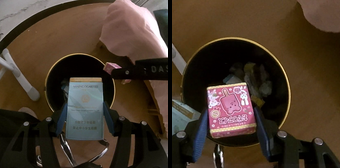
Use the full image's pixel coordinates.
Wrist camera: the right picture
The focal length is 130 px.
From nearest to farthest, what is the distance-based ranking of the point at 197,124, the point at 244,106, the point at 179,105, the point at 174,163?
the point at 174,163 → the point at 197,124 → the point at 244,106 → the point at 179,105

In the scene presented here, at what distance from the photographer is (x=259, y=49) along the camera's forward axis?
0.245m

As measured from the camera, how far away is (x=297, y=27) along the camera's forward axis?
16.41 inches

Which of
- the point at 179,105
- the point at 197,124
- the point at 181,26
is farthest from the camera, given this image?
the point at 181,26

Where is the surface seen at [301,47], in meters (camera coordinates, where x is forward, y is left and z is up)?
(0.423, -0.170, 0.127)

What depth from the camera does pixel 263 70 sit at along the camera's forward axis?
346 mm

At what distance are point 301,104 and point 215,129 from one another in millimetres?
403

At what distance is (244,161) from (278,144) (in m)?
0.580

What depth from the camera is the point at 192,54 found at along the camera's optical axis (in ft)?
1.633

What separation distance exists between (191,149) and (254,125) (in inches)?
2.40

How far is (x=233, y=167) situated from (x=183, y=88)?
521 mm

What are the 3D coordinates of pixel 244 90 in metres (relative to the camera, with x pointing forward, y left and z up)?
(0.130, 0.012, -0.007)

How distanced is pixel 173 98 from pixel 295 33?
63.9cm

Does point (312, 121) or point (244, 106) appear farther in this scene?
point (312, 121)

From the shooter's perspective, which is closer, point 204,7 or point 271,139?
point 271,139

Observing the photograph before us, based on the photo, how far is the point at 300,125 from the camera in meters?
0.453

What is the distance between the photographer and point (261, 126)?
0.319 feet

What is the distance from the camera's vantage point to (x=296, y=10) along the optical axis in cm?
40.8

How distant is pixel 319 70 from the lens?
42.2 cm

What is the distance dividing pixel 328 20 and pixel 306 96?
29.4 centimetres

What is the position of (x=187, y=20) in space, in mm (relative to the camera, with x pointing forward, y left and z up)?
(477, 316, 309)

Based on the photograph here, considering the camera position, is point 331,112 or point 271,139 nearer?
point 271,139

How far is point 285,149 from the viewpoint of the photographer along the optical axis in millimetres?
67
